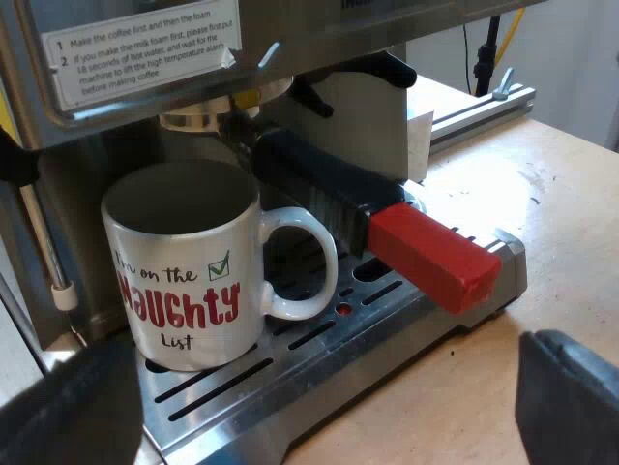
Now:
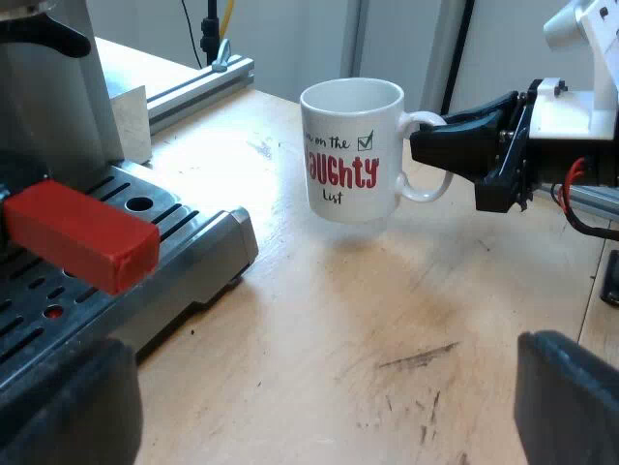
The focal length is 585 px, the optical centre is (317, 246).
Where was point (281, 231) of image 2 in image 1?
[550, 268]
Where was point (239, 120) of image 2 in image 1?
[513, 149]
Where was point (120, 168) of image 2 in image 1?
[403, 186]
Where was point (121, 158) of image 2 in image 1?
[405, 177]
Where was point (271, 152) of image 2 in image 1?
[544, 185]
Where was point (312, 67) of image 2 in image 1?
[585, 96]
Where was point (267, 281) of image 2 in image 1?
[531, 318]
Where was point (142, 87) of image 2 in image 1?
[431, 113]
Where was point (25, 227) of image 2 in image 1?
[385, 241]
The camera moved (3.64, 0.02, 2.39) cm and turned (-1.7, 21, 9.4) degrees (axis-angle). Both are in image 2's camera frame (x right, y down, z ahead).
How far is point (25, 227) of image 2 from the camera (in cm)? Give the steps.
In image 1: (385, 241)
Lens distortion: small
Without the rotation = (385, 241) rotated by (1.7, -21, -9.4) degrees = (165, 230)
Parallax in x = 165 − 25 = 140 px
Pixels from centre = 165 − 317 = -152 px
Depth = (focal length × move right − pixels from centre × move ahead) ÷ parallax = (585 × 3.64 − (-152) × 2.39) ÷ 140 = (2129.4 − (-363.28)) ÷ 140 = 2492.68 ÷ 140 = 17.8 cm
